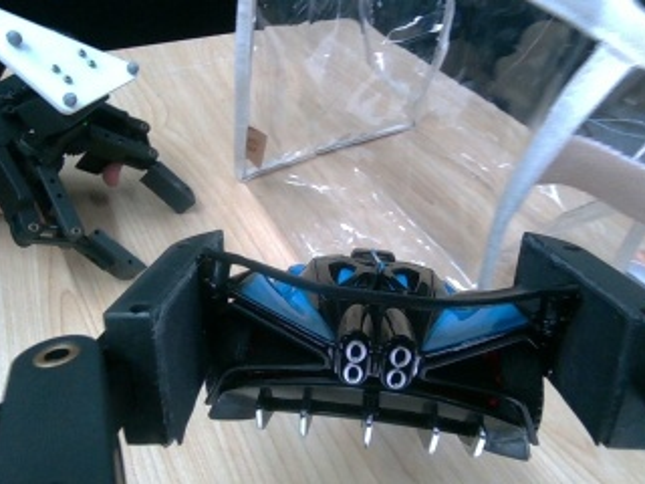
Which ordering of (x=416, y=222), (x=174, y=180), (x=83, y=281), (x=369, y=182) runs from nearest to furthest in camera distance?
(x=83, y=281) → (x=174, y=180) → (x=416, y=222) → (x=369, y=182)

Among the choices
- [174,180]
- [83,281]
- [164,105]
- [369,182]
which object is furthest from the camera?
[164,105]

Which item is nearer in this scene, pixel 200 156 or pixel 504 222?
pixel 504 222

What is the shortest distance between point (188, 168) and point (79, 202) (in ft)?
0.297

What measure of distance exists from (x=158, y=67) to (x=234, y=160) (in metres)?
0.240

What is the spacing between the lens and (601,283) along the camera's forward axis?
0.258 ft

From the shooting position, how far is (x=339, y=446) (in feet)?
0.750

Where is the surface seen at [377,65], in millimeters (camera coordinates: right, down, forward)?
(49, -155, 385)

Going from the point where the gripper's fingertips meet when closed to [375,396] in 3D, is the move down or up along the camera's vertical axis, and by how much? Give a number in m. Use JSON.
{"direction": "down", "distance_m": 0.023}

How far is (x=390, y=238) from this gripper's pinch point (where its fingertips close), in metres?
0.232

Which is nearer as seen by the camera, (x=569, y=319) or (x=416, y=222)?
(x=569, y=319)

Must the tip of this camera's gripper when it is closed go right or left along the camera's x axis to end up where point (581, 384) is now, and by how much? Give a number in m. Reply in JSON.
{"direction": "right", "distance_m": 0.039}

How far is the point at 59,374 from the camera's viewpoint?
61 mm

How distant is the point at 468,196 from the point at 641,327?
33.0 cm

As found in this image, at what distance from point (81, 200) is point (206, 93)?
19.8 cm

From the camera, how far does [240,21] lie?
0.281m

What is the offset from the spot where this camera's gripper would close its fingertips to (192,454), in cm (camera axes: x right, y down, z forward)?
(-7.5, 10.1, 10.9)

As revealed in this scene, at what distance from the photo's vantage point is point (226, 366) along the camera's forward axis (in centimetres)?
8.8

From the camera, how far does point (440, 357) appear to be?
8.4 cm

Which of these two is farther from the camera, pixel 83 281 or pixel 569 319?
pixel 83 281

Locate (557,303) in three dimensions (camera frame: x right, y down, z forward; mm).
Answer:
(46, 12, 85)

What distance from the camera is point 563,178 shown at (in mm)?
152

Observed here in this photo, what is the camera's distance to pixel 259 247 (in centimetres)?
32.5

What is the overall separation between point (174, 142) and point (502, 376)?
1.274ft

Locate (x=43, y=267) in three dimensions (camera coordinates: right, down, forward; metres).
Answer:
(-0.190, 0.017, 0.299)

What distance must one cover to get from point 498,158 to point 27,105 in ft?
1.270

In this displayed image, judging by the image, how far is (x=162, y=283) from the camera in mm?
77
